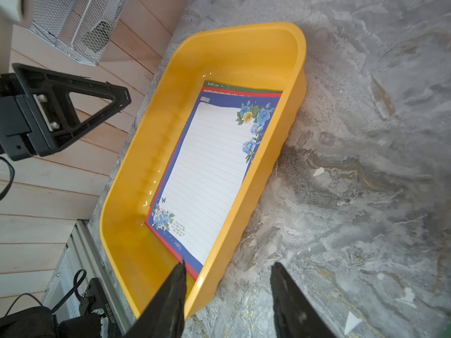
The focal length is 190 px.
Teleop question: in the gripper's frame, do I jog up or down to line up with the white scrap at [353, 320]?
Move the gripper down.
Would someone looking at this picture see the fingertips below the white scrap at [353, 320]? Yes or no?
No.
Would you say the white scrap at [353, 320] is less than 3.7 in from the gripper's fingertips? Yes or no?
no
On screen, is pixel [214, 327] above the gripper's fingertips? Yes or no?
No.
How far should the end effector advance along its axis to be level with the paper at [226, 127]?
Something like 9.2 in.
